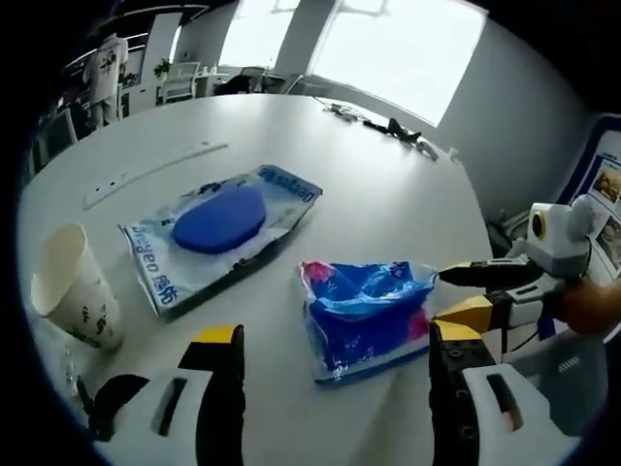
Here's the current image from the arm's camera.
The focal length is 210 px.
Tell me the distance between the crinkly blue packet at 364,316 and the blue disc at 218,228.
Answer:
approx. 15.1 cm
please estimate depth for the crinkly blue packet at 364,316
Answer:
approx. 14.6 cm
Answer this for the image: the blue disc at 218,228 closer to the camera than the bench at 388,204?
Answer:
yes
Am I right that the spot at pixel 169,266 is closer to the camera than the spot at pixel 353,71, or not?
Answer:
yes
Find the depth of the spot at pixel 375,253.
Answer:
approx. 24.3 cm
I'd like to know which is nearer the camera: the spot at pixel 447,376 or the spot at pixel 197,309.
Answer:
the spot at pixel 447,376
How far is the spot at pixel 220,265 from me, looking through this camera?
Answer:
approx. 15.3 cm
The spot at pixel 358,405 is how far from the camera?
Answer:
approx. 11.7 cm
